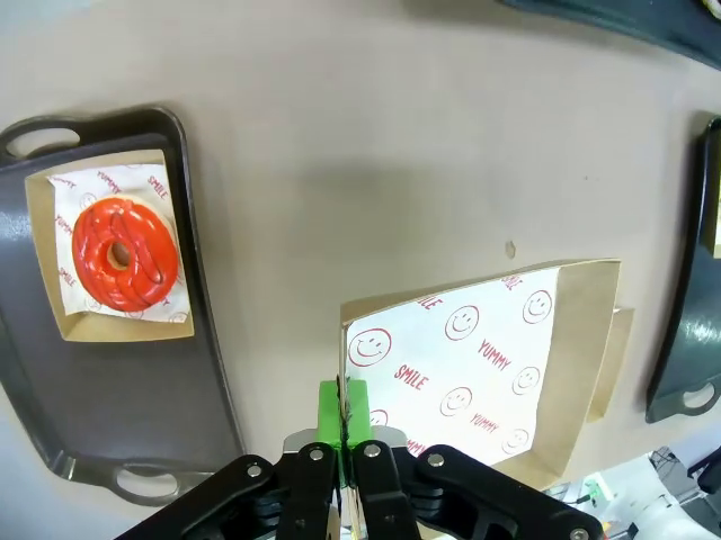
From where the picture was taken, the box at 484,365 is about 17.6 centimetres away.
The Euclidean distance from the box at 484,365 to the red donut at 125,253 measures 26.3 centimetres.
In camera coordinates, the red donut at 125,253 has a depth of 28.0 centimetres.
